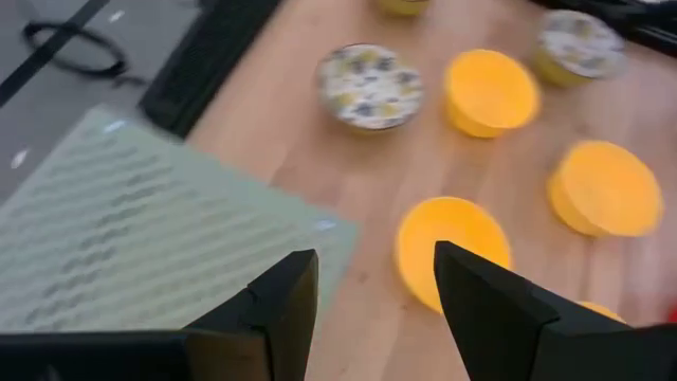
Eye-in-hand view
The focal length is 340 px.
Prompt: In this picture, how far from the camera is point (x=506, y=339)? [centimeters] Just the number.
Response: 6.7

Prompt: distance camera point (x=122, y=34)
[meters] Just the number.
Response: 1.371

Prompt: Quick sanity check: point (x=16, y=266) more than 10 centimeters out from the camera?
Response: yes

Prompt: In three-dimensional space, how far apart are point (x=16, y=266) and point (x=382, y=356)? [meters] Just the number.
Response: 0.294

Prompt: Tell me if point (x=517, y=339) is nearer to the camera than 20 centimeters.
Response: yes

